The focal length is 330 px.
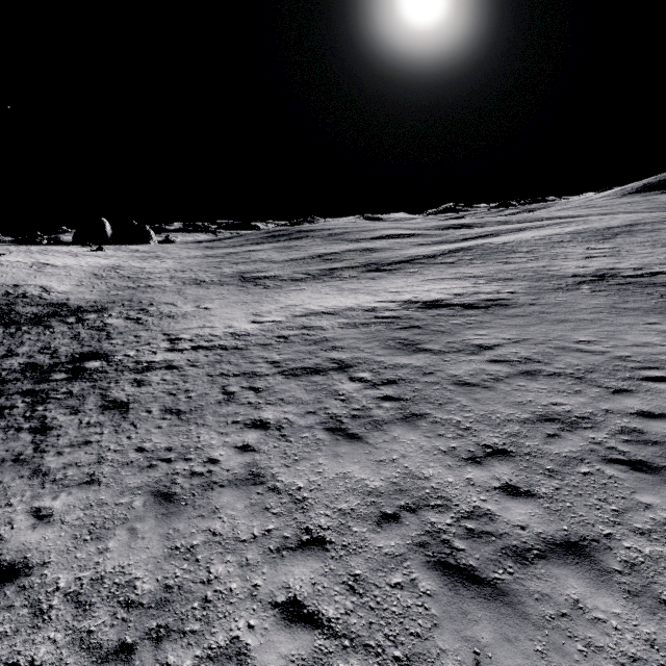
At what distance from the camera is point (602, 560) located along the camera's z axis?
4.65 metres

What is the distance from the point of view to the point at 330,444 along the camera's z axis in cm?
795

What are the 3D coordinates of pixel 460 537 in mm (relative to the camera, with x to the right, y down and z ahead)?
(2014, 3231, 5262)

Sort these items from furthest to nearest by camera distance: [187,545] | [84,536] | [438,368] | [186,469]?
[438,368] > [186,469] > [84,536] > [187,545]

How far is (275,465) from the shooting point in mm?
7492

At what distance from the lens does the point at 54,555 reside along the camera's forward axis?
5980 millimetres

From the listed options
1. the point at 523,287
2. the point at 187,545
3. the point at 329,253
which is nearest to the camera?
the point at 187,545

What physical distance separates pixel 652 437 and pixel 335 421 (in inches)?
265

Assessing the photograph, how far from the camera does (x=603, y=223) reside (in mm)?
39156

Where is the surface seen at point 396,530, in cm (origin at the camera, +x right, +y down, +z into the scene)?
(107, 328, 554)

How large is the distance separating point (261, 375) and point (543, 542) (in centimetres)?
964

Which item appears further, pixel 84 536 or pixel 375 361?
pixel 375 361

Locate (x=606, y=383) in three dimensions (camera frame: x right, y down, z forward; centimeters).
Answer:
(717, 132, 874)

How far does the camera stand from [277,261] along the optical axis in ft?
158

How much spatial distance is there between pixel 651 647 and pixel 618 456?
3.48 meters

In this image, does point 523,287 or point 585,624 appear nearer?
point 585,624

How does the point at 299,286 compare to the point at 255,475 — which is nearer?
the point at 255,475

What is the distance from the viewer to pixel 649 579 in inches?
171

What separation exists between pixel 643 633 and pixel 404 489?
3381 mm

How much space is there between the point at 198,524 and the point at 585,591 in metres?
6.08

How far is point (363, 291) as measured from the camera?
2570 centimetres

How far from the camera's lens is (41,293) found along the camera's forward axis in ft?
110

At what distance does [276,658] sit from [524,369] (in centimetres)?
935
